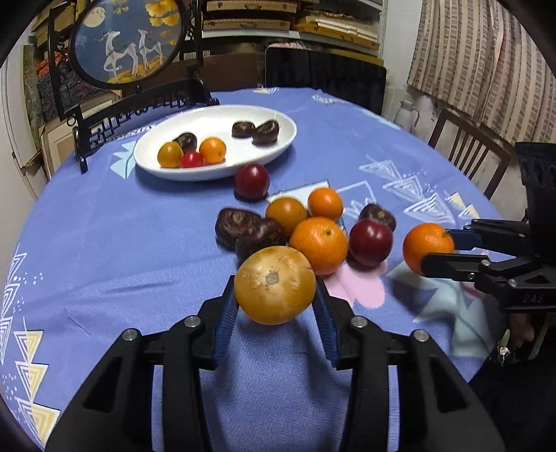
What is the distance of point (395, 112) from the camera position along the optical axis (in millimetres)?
1311

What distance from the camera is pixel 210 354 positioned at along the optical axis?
6.4cm

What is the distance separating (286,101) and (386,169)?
0.386m

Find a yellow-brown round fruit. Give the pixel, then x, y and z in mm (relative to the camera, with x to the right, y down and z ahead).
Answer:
[274,284], at (0, 27, 100)

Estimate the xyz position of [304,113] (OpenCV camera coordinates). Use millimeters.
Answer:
(72, -281, 463)

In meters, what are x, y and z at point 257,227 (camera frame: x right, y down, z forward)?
(-0.013, -0.001, 0.157)

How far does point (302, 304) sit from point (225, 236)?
3.92 inches

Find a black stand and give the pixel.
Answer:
(128, 45)

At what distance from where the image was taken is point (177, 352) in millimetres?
59

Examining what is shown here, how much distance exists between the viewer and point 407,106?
1.091 metres

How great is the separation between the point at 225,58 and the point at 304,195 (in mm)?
1210

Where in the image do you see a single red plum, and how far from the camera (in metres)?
[252, 180], 0.215 metres

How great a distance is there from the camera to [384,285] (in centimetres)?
16.4

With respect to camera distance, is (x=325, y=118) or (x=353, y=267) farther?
(x=325, y=118)

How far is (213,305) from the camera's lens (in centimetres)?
9.3

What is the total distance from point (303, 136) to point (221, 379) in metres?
0.381

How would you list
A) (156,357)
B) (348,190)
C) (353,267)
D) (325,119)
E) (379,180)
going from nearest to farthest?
(156,357)
(353,267)
(348,190)
(379,180)
(325,119)

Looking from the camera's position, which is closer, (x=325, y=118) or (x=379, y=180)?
(x=379, y=180)

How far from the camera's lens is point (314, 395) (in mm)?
105

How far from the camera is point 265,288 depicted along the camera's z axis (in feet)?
0.327

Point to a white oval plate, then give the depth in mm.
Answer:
(278,153), 254 mm
